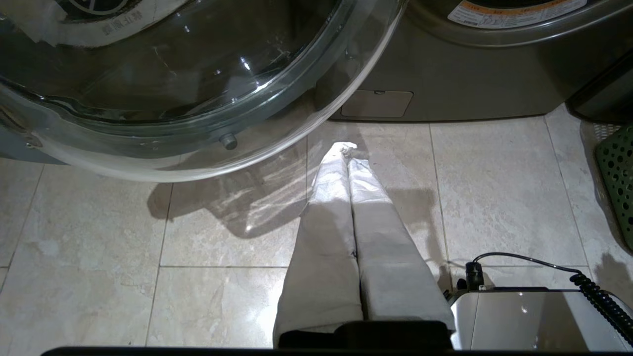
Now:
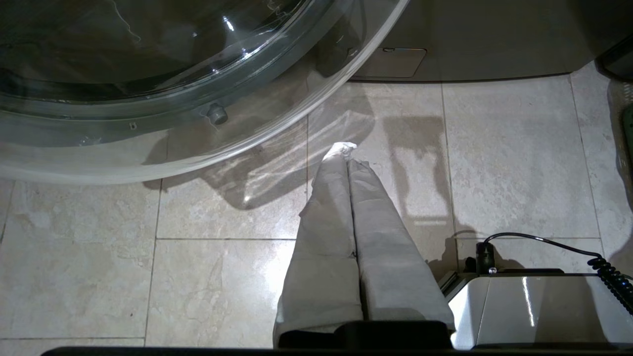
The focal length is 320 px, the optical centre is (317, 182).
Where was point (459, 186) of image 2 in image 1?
[450, 216]
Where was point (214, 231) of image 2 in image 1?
[216, 259]
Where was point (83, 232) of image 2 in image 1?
[89, 260]
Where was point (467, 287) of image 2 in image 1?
[457, 302]
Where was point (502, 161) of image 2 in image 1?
[488, 193]
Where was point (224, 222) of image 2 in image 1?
[226, 251]
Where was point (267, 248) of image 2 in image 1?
[267, 276]
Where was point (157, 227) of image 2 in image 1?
[161, 255]
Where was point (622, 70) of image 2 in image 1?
[591, 112]
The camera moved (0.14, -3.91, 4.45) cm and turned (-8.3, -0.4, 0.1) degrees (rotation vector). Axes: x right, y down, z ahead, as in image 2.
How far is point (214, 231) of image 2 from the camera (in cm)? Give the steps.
Same point in image 1: (216, 259)
Lens distortion: small
With the camera's turn undone = (216, 259) rotated by (8.3, 0.4, -0.1) degrees = (221, 211)
Disparity in y = 211 - 231 = -20 px
Pixels from centre = 211 - 182 = 29 px
Depth = (focal length * move down - pixels from centre * move ahead) / disparity = (320 * (-3.91) - 29 * 4.45) / (-20) = (-1251.2 - 129.05) / (-20) = -1380.25 / (-20) = 69.0 cm
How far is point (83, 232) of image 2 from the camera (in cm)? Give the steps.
Same point in image 1: (89, 260)
Lens distortion: small
With the camera's turn undone = (89, 260) rotated by (8.3, 0.4, -0.1) degrees = (98, 212)
Disparity in y = 212 - 232 = -20 px
Pixels from centre = 212 - 182 = 30 px
Depth = (focal length * move down - pixels from centre * move ahead) / disparity = (320 * (-3.91) - 30 * 4.45) / (-20) = (-1251.2 - 133.5) / (-20) = -1384.7 / (-20) = 69.2 cm
